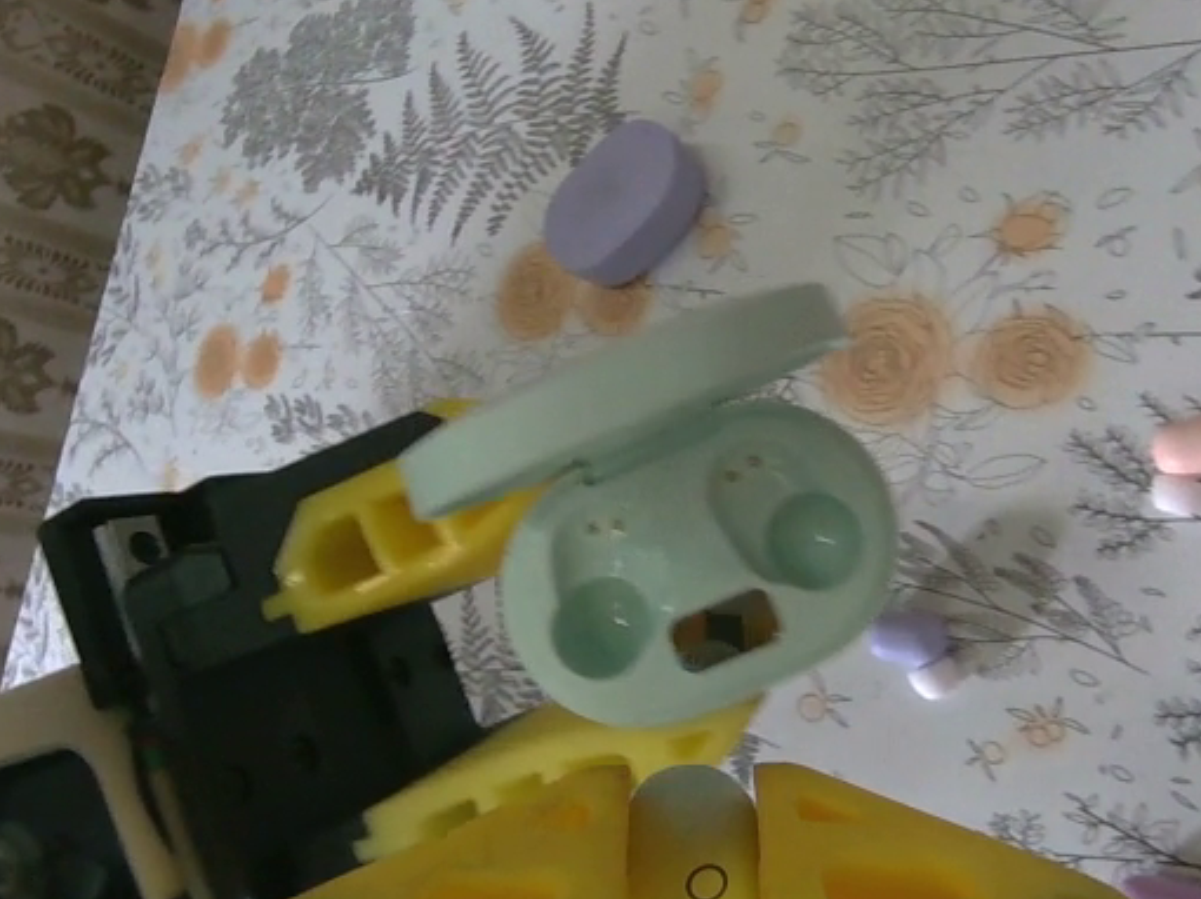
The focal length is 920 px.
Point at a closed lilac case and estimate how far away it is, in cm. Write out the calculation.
Pixel: (622, 203)
Edge pixels: (570, 271), (682, 141)
Size in the image = √((682 − 570)² + (271 − 141)²) = 172 px
Real size ≈ 5.7 cm
Depth = focal length × real size ÷ size in the image = 920 × 5.7 ÷ 172 = 30.5 cm
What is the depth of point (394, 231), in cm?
41.1
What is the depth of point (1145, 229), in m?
0.241
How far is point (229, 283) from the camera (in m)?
0.479
